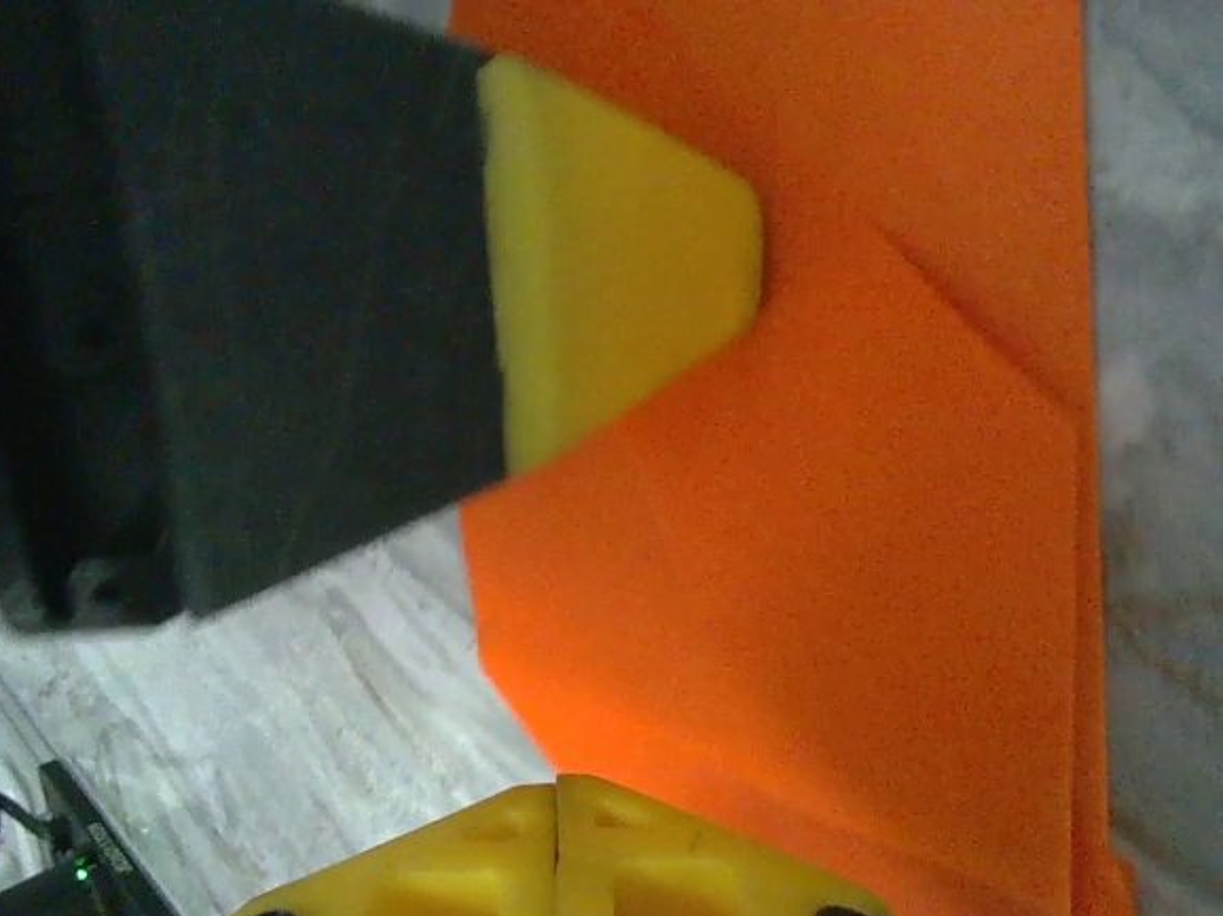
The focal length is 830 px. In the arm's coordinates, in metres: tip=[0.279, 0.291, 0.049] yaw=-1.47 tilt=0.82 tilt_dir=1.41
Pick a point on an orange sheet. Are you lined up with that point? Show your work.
Orange sheet: at (792, 608)
Spot straight below the gripper: (722, 719)
Gap right in the picture ≈ 0.010 m
Gap up in the picture ≈ 0.019 m
Picture right, in the arm's axes = (cos(yaw), sin(yaw)) = (cos(-1.47), sin(-1.47)) = (0.101, -0.995)
Picture up, in the arm's axes = (-sin(yaw), cos(yaw)) = (0.995, 0.101)
Move = gap right · picture right + gap up · picture up = 0.010 · (0.101, -0.995) + 0.019 · (0.995, 0.101) = (0.020, -0.008) m
New position = tip + move = (0.279, 0.291) + (0.020, -0.008) = (0.299, 0.283) m
Distance to move = √(0.020² + (-0.008)²) = 0.022 m
Lined up (within 0.02 m)? 0.022 ≥ 0.02, so no
